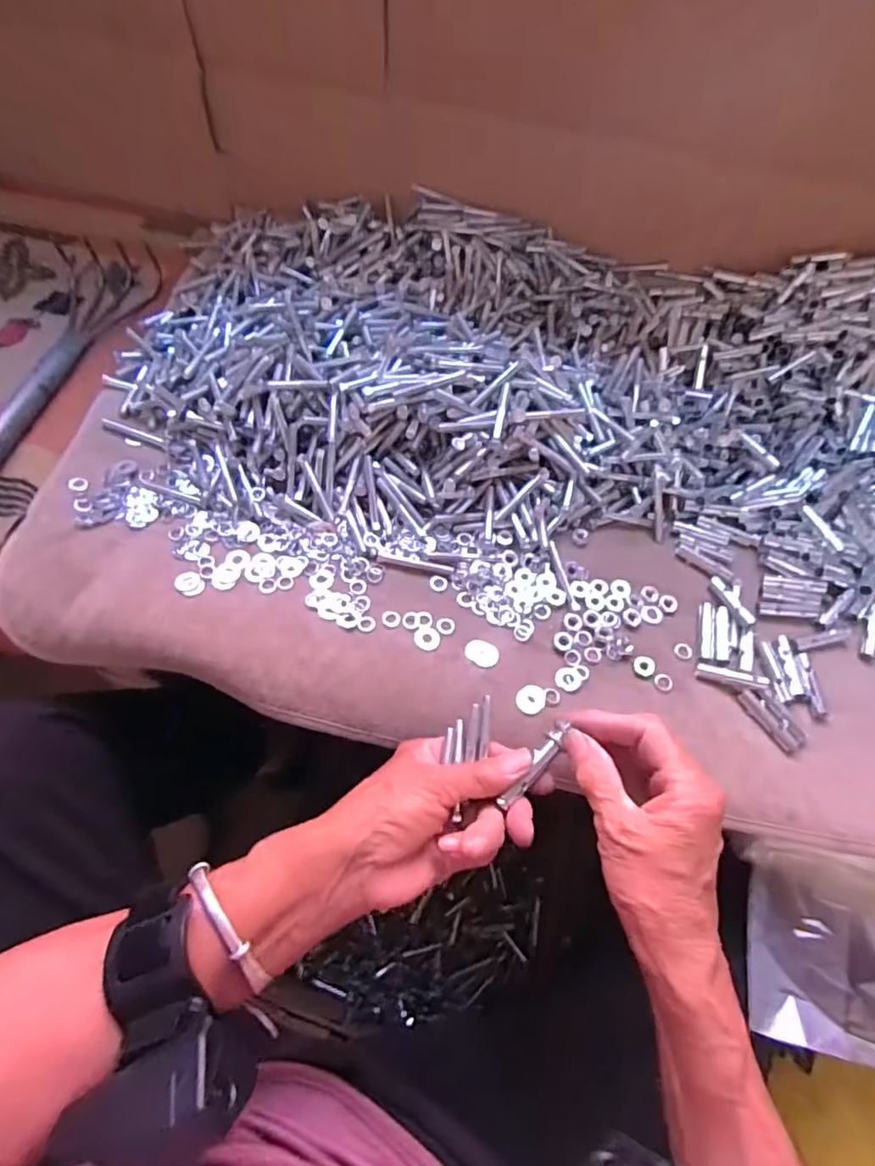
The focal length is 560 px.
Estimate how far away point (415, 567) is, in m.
0.418
